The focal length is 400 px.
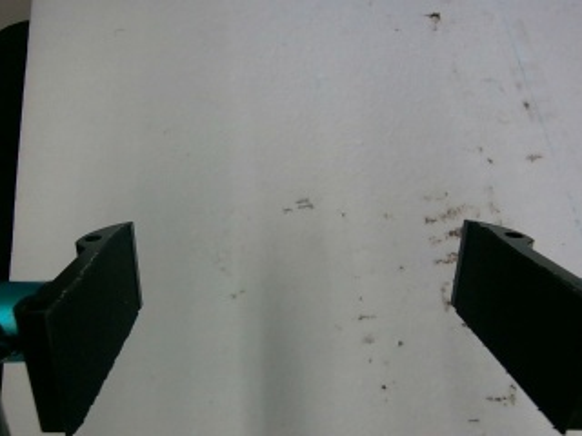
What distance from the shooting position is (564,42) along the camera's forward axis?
0.24 m

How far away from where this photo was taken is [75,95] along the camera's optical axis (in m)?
0.23

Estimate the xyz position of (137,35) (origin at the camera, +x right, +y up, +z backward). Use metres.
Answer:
(-0.098, 0.117, -0.243)

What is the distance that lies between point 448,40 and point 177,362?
0.24 m

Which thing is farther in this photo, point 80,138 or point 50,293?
point 80,138

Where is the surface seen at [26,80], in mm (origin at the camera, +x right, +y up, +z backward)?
(-166, 87, -232)

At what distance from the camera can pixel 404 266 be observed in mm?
205

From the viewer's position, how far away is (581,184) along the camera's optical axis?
0.720 feet

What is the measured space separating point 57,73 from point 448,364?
27.6 cm

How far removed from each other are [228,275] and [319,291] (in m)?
0.05

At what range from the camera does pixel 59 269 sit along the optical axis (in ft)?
0.66

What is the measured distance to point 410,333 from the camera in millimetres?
196

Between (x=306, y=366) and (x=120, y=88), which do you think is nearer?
(x=306, y=366)

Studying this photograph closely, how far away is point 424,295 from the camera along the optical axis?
0.20 metres

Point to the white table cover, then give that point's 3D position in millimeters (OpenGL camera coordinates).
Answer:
(279, 109), at (-7, 63, -229)

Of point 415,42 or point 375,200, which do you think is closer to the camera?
point 375,200

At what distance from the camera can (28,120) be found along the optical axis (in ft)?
0.74

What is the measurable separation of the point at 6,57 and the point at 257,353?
380 millimetres
